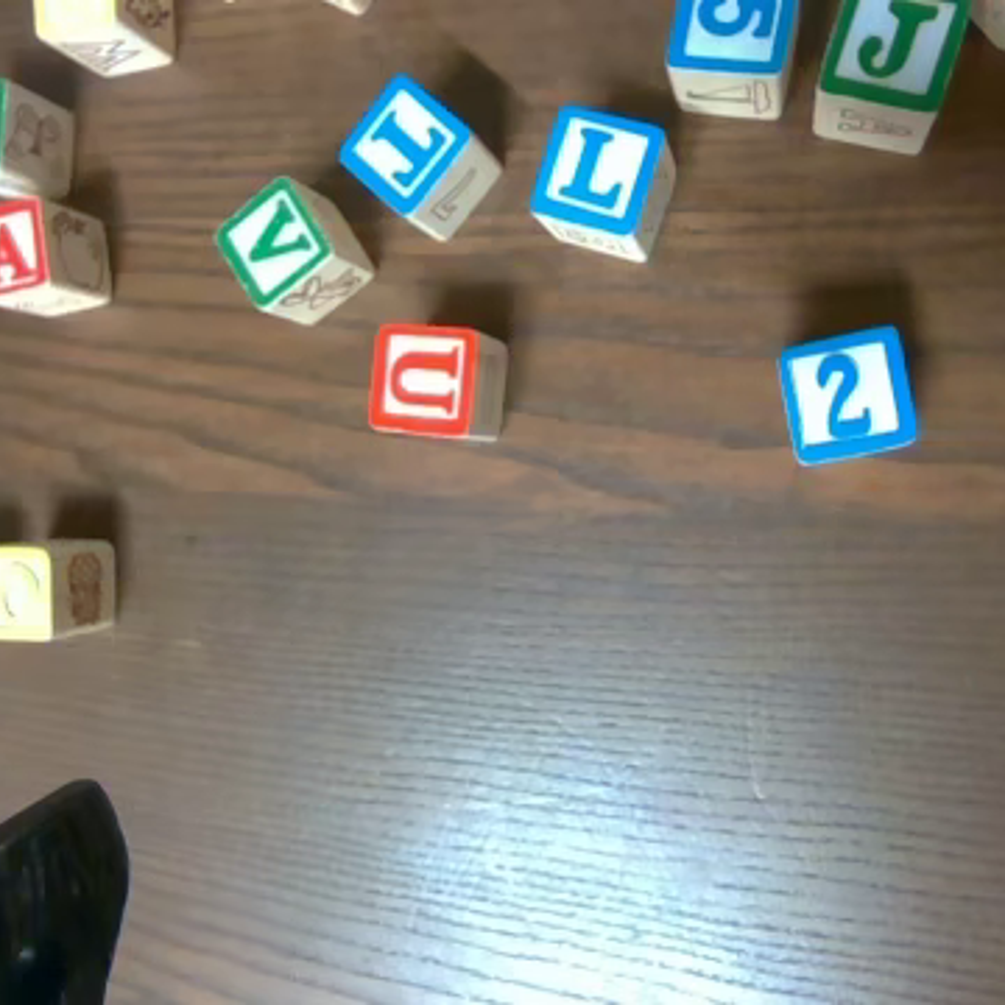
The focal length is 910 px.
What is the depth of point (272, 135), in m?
0.297
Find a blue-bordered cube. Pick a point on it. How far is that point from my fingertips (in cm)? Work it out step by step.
Where the fingertips would meet: at (546, 831), depth: about 9.5 cm
Blue-bordered cube: at (847, 381), depth: about 22.5 cm
Ahead = object depth - fingertip depth = 22.5 - 9.5 = 13.0 cm
Right of the fingertips: about 7.4 cm
Down from the fingertips: about -6.4 cm
Straight-line distance = sqrt(ahead^2 + right^2 + down^2) = sqrt(13.0^2 + 7.4^2 + (-6.4)^2) = 16.3 cm
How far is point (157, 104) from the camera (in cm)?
30.7
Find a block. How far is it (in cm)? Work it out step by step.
Pixel: (420, 157)
Edge pixels: (367, 115), (475, 204)
Apparent span = sqrt((475 - 367)^2 + (204 - 115)^2) = 140 px
Actual span: about 3.9 cm
Depth = focal length * actual span / apparent span = 910 * 3.9 / 140 = 25.4 cm
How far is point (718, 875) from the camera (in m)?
0.266
